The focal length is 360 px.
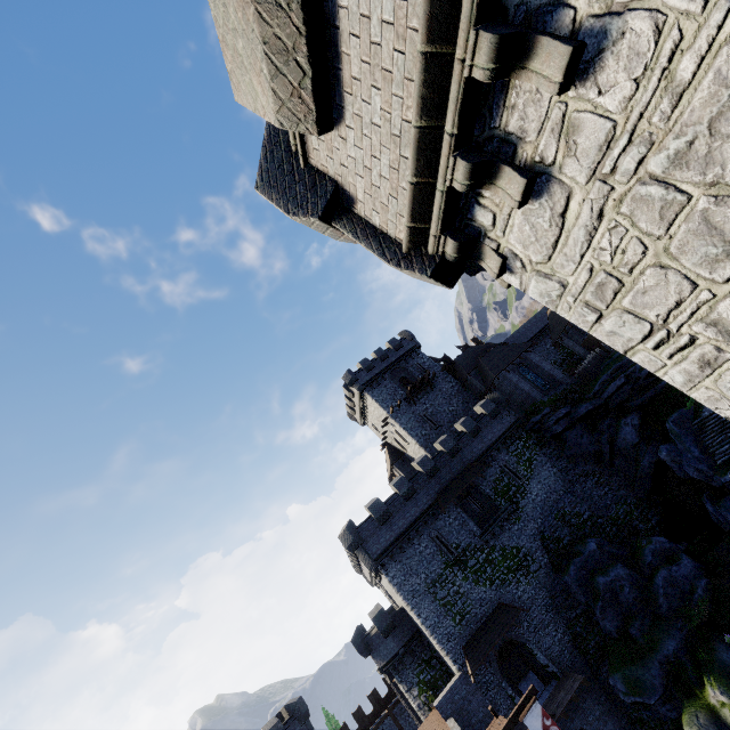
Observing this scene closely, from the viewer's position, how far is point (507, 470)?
3394cm

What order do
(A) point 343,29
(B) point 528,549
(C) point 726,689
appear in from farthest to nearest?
(B) point 528,549 > (C) point 726,689 > (A) point 343,29

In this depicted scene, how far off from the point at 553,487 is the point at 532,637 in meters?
11.9

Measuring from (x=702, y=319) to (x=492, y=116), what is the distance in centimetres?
269

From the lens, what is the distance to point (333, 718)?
214 feet

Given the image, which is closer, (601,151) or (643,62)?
(643,62)

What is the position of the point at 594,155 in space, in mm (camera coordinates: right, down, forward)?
(1965, -1790, 3121)

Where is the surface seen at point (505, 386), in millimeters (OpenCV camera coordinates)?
(15281, 2289, 39594)

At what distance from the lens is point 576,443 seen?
3450cm

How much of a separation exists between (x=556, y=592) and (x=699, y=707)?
929 cm

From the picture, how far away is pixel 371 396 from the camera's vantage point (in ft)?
149

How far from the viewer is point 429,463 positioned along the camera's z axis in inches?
1326

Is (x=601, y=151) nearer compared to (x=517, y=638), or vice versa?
(x=601, y=151)

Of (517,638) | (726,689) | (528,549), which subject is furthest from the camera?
(528,549)

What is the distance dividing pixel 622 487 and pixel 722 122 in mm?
38006

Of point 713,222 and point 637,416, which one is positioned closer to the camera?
point 713,222

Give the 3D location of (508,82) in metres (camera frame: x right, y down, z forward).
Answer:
(1.30, -2.57, 3.32)

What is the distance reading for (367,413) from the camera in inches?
1964

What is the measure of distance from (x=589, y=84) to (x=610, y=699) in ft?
120

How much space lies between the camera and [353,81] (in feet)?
13.9

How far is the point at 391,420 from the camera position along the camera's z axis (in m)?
43.9

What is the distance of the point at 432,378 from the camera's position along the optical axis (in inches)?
1812

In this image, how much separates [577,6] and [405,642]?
125 ft
